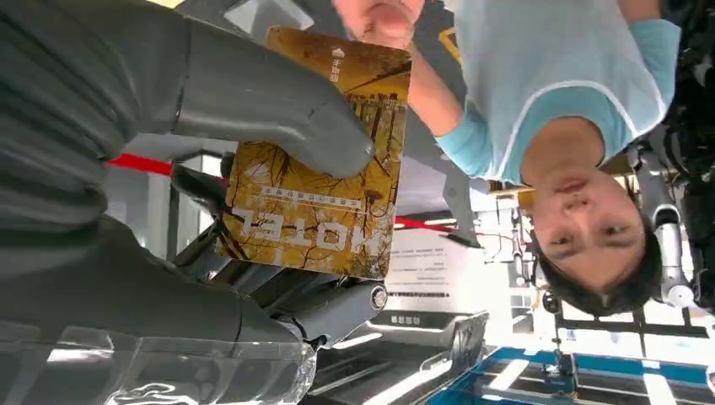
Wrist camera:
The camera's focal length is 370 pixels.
- pixel (681,270) range from camera: 1.35m
- farther object (pixel (615,47) | pixel (178,143)): pixel (178,143)
- lens-to-pixel (198,218) distance: 3.39m
- real distance pixel (178,143) to pixel (615,47): 3.38m
